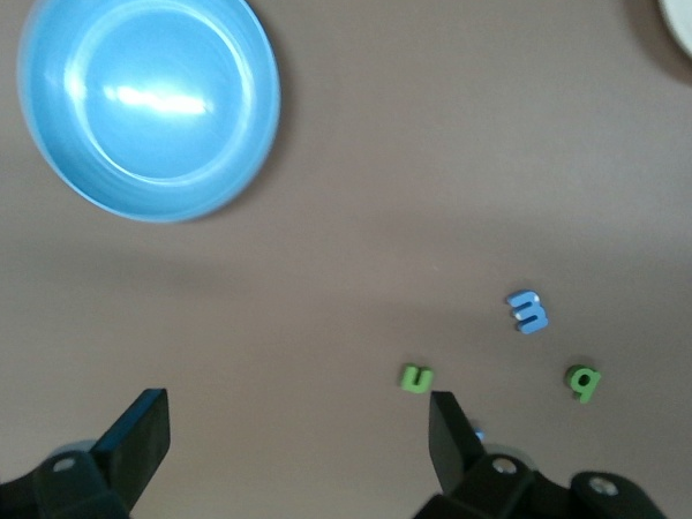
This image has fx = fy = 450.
In the gripper's frame, the blue plate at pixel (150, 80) sits relative to its pointing line, up or down, at 17.8 centimetres up.
Relative to the end effector, the blue plate falls on the left.
The fingertips would come level with the blue plate after a forward move of 20.7 centimetres.
